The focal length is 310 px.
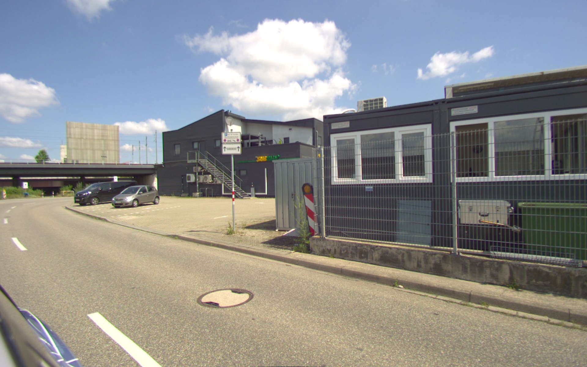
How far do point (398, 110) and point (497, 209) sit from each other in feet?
7.81

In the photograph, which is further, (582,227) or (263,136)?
(263,136)

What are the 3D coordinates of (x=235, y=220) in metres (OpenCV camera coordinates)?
(-2.38, 1.64, 13.69)

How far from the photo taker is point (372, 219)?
20.2 feet

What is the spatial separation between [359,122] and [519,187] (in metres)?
2.93

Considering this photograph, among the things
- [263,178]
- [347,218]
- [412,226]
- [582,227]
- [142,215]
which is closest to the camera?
[582,227]

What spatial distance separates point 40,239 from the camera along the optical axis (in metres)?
10.0

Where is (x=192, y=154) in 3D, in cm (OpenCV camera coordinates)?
(-1041, -296, 3304)

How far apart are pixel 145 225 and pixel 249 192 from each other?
16276 mm

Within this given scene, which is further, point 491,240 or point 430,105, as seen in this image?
point 430,105

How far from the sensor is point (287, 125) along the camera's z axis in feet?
101

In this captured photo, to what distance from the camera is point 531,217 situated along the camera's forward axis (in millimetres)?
4393

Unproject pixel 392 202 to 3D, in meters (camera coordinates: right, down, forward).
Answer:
(1.98, 0.37, 5.86)

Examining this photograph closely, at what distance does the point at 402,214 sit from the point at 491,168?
67.5 inches

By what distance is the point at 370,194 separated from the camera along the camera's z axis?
617cm

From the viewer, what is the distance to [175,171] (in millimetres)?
34443

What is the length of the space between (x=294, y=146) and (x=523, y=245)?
74.9 feet

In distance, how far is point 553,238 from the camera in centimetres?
421

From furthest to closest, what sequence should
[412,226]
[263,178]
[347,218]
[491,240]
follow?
[263,178] → [347,218] → [412,226] → [491,240]

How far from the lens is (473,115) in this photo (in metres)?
5.27

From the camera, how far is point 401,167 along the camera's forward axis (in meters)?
5.88

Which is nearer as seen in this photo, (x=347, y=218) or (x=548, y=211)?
(x=548, y=211)

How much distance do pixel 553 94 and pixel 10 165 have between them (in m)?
83.4
